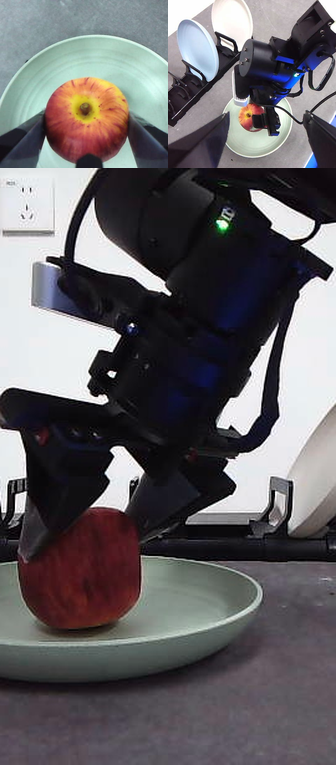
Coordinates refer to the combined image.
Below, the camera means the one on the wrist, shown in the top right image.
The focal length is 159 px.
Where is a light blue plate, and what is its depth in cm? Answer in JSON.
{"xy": [198, 49], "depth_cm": 52.8}
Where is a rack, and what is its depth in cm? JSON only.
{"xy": [173, 101], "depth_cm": 52.4}
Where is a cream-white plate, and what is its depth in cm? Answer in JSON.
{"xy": [232, 21], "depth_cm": 58.6}
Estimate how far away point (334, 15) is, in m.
0.193
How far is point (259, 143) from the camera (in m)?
0.414
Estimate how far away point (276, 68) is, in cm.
23.5
